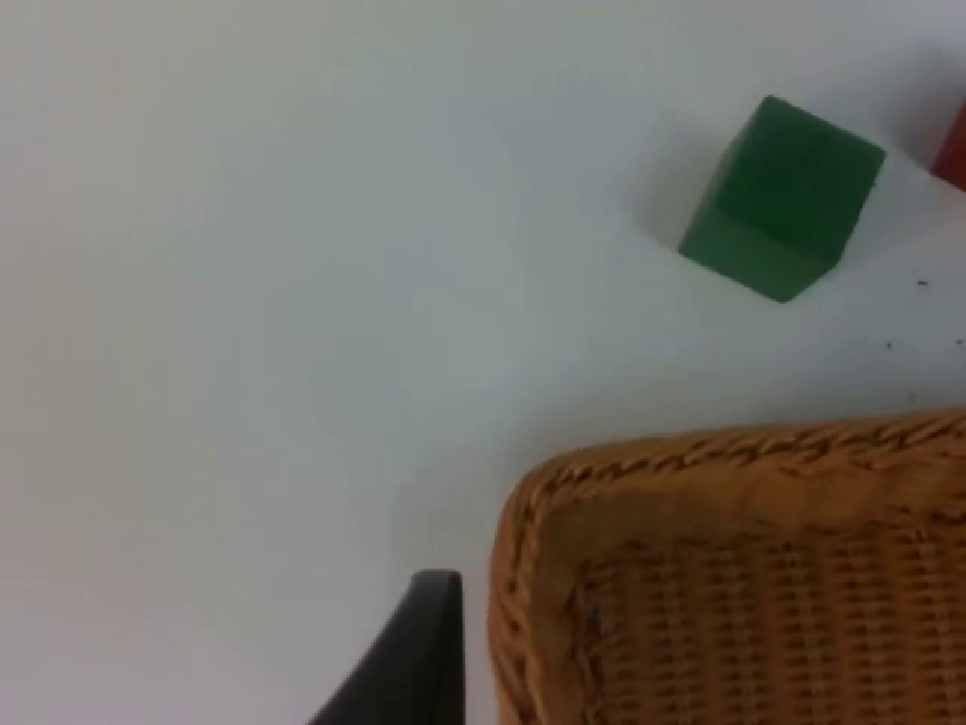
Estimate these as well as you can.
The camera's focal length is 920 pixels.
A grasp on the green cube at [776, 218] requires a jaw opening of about 2.0 in.
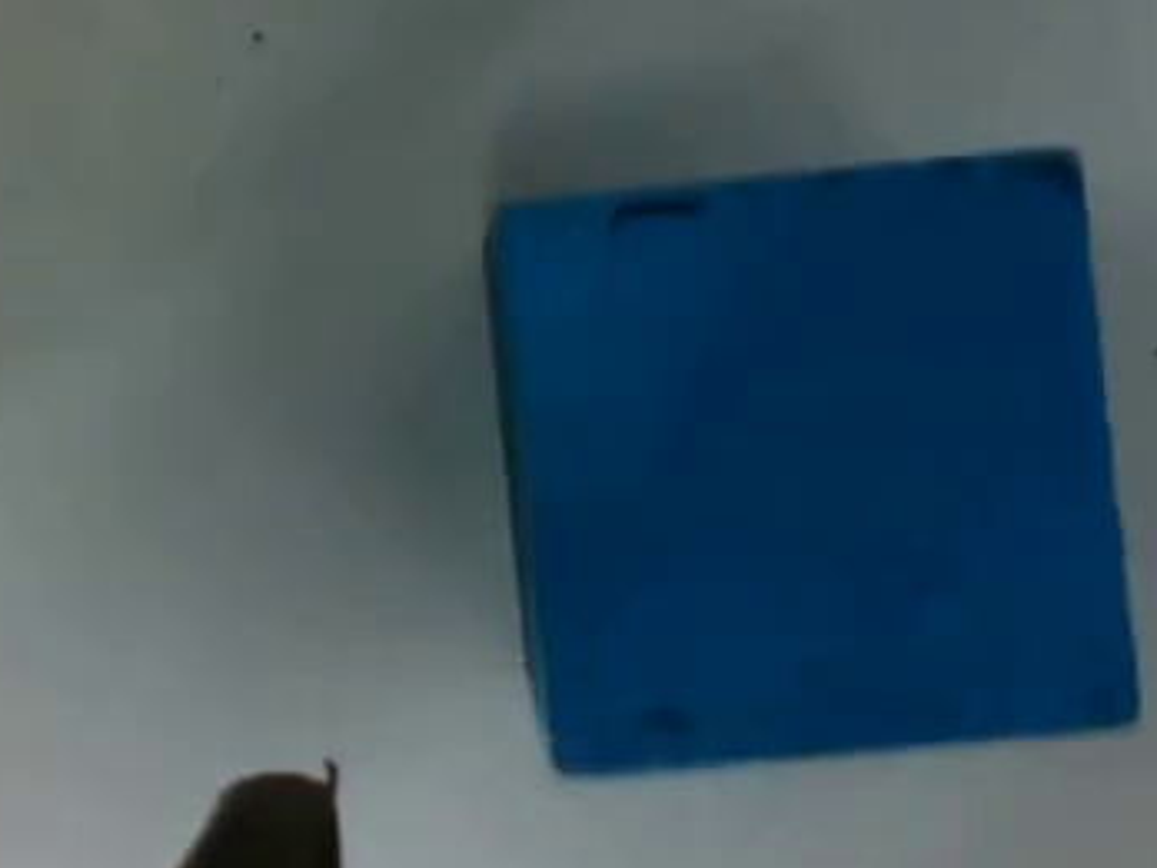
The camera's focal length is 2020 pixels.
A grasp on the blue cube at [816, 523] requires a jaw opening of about 2.0 in.
